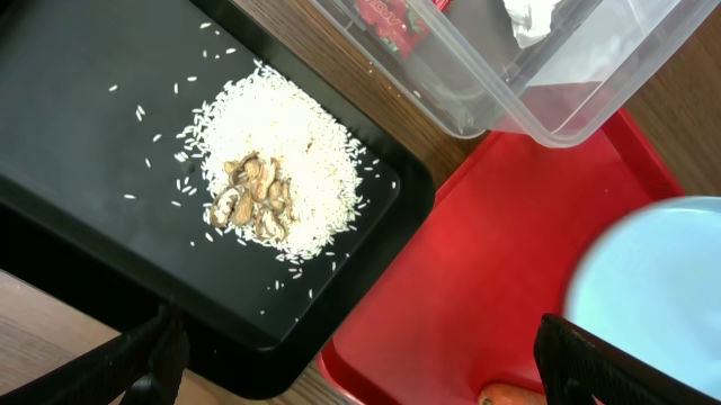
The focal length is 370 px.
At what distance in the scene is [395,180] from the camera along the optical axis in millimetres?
261

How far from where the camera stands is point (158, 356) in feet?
0.272

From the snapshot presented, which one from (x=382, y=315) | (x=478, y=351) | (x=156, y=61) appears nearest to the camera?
(x=156, y=61)

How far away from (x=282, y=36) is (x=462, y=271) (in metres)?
0.213

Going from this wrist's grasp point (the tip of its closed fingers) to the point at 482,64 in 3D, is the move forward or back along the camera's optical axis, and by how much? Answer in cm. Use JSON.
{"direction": "forward", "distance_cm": 5.8}

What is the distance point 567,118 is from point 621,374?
13.7 cm

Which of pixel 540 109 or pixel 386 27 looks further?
pixel 386 27

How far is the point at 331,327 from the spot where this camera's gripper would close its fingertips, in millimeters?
149

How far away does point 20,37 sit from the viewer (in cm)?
20.4

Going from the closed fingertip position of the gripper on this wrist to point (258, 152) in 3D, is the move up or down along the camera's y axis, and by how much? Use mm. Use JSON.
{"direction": "up", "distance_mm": 66}

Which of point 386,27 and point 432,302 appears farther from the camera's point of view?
point 432,302

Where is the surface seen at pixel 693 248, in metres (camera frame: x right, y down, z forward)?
(0.264, 0.035, 0.287)

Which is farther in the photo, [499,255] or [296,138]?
[499,255]

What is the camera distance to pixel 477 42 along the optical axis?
25.1 centimetres

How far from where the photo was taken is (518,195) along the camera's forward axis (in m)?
0.284

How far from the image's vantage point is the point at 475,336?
0.300 meters

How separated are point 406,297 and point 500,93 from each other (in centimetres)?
17.4

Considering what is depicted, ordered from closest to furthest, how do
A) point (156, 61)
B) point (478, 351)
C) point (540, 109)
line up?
point (540, 109) < point (156, 61) < point (478, 351)

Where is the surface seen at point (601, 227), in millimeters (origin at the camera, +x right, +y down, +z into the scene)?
(201, 21, 304)

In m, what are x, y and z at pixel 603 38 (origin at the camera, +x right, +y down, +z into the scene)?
(0.137, -0.093, 0.204)

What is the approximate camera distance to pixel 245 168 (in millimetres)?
224

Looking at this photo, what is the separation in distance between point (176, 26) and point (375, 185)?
159 mm

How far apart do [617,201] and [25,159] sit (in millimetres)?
425

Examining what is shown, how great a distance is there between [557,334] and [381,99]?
0.198m

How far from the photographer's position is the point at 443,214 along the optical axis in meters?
0.274

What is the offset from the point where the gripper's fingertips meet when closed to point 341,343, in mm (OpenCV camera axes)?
(-14, 73, 182)

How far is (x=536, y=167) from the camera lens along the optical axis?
28.3 centimetres
